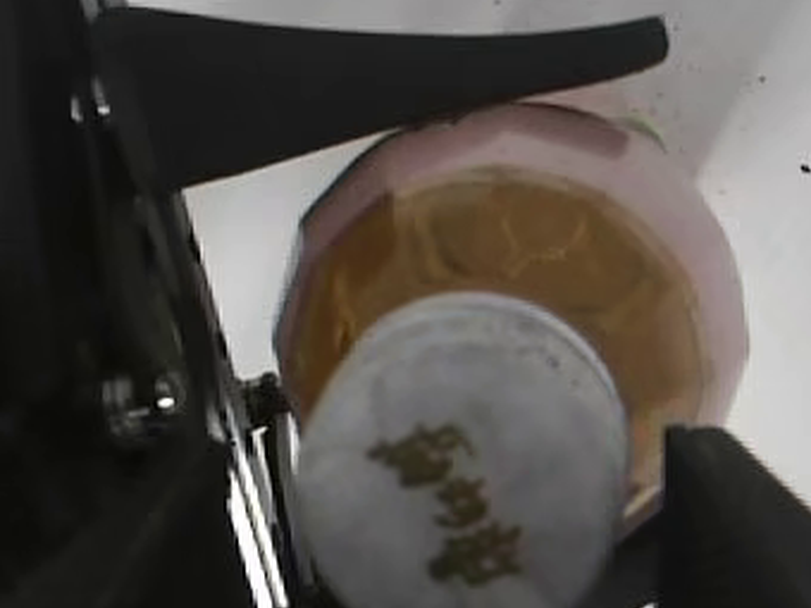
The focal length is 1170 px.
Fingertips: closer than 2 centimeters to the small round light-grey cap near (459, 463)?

No.

